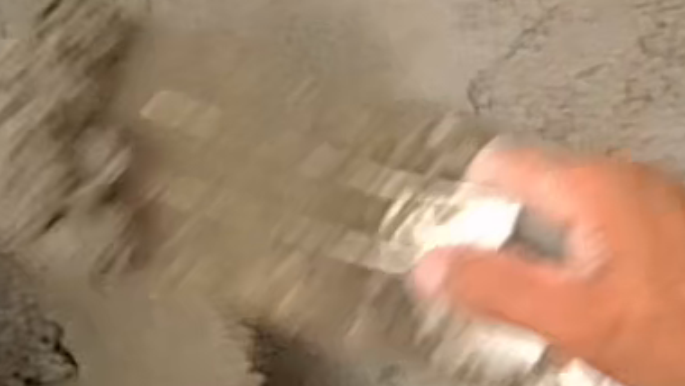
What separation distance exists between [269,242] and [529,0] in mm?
267

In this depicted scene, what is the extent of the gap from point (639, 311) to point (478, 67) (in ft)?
0.883

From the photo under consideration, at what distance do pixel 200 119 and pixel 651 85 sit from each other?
0.988 feet

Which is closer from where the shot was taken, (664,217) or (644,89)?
(664,217)

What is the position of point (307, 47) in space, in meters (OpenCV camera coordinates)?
(-0.019, -0.079, 0.602)

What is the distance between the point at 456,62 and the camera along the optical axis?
606 mm

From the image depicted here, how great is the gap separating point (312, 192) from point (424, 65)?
0.199m

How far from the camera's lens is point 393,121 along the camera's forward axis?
0.444 metres

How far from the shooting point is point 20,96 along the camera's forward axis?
1.204ft

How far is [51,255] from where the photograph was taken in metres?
0.369

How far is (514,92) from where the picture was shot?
1.982ft

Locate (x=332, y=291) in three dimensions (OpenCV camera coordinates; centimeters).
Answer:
(-0.3, 3.8, 42.6)

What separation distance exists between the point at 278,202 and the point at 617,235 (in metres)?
0.129

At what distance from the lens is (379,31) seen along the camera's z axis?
60.8 cm

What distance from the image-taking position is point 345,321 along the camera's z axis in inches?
16.93

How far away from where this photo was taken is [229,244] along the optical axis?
1.354 feet

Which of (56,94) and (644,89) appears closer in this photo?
(56,94)

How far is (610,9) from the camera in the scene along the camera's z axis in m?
0.611

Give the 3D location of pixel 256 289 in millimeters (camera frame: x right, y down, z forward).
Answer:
(-32, 36, 419)

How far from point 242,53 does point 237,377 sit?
18.3 cm
